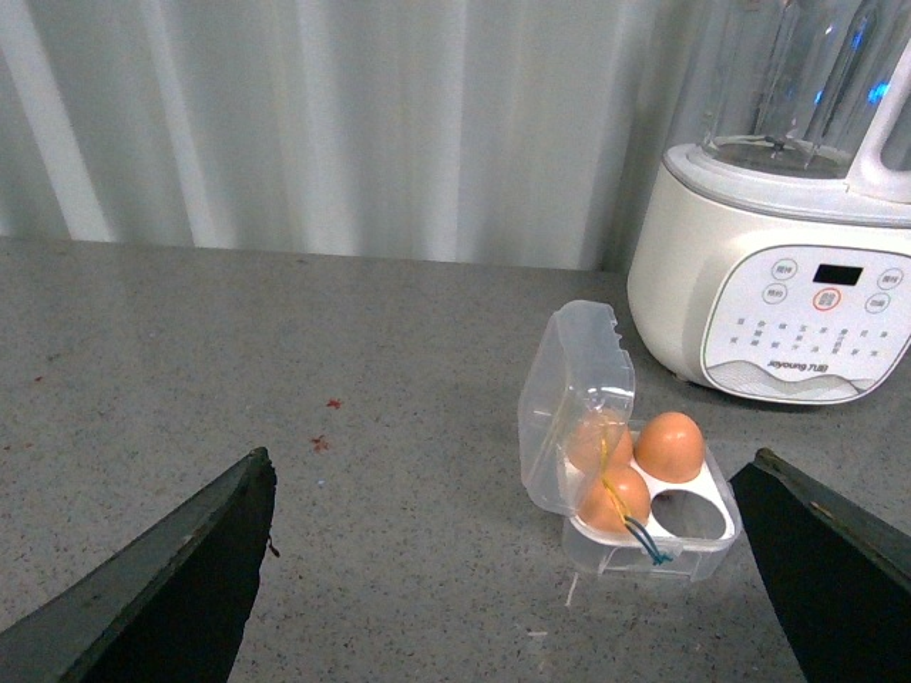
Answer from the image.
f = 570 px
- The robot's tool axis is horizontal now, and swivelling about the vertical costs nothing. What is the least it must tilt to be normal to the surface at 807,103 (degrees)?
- about 14°
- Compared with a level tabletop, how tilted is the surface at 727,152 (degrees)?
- about 10°
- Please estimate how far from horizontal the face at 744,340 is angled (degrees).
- about 90°
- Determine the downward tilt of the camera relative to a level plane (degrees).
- about 31°
